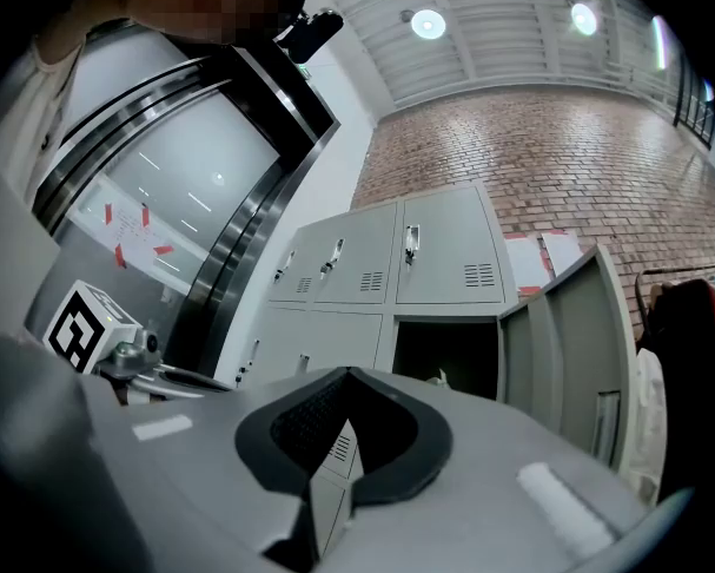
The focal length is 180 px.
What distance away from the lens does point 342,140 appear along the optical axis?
1.470m

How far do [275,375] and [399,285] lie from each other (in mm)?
496

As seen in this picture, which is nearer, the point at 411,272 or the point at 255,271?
the point at 411,272

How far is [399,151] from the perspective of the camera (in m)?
1.570

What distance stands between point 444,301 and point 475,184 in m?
0.443

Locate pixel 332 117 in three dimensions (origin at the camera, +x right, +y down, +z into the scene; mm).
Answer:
(-226, -1576, 1267)

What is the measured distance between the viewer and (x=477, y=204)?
1.521 feet

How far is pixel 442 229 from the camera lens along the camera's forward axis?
1.601 ft

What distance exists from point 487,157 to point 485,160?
0.186 feet

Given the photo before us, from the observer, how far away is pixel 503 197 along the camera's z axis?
0.842 m

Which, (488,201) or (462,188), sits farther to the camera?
(462,188)

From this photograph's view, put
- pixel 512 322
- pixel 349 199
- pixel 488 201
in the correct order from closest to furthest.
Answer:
1. pixel 512 322
2. pixel 488 201
3. pixel 349 199

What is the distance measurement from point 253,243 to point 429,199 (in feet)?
2.464

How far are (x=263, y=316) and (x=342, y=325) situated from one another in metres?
0.413

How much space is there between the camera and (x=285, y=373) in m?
0.517

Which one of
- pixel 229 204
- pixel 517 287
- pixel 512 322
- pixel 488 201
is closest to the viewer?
pixel 512 322

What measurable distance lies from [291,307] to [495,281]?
2.109ft

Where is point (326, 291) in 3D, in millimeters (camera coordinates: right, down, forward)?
(-103, 18, 594)

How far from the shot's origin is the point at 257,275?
0.749m

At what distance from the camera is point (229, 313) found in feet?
2.035

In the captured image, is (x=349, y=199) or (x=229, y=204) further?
(x=349, y=199)

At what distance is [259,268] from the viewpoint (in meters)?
0.761

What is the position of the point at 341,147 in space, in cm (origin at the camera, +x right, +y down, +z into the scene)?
(-15.4, -132.3, 143.5)
